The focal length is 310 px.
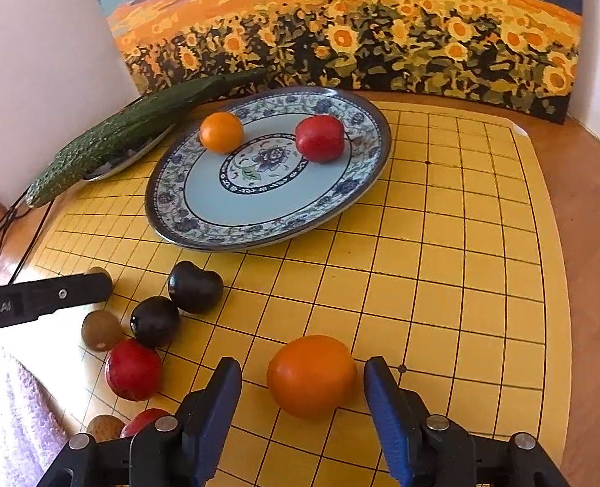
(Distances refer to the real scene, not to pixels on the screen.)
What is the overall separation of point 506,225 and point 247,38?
281mm

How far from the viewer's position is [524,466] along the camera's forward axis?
0.145 feet

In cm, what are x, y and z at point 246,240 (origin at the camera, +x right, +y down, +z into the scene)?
(-2.8, -0.2, 16.2)

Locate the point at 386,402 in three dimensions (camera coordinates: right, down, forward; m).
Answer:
(0.026, 0.047, 0.080)

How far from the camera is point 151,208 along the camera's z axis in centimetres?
19.5

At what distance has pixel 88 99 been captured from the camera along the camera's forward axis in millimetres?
354

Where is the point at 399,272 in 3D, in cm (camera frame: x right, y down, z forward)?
(4.9, 1.4, 14.6)

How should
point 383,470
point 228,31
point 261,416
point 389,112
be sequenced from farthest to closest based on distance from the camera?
1. point 228,31
2. point 389,112
3. point 261,416
4. point 383,470

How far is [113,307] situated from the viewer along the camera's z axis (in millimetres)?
177

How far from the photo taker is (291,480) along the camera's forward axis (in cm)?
9.9

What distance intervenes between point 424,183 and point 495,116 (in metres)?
0.120

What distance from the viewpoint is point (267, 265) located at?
6.55 inches

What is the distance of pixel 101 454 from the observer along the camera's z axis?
2.19 inches

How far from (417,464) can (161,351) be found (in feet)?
0.464

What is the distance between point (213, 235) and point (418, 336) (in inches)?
4.90

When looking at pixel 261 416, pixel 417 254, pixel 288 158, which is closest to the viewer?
pixel 261 416

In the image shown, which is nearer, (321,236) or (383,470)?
(383,470)

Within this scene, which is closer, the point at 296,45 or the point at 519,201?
the point at 519,201

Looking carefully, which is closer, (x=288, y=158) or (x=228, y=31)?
(x=288, y=158)

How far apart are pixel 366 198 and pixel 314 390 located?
4.66 inches

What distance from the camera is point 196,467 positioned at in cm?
5.7

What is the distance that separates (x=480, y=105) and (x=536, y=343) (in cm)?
22.3

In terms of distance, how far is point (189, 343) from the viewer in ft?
0.487
